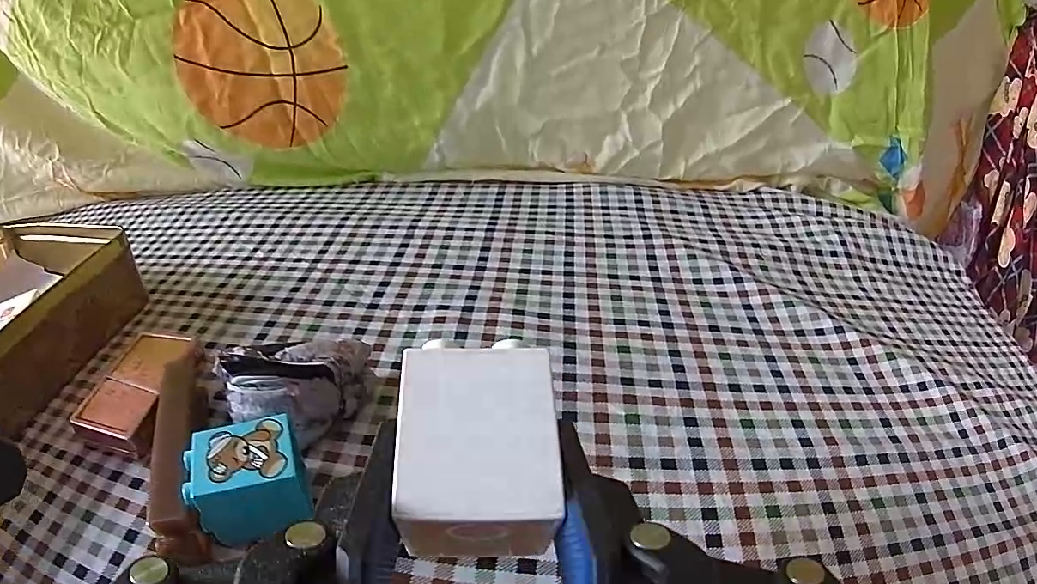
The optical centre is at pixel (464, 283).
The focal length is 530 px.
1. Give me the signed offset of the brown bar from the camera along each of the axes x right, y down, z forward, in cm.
(-11.4, 5.6, 17.2)
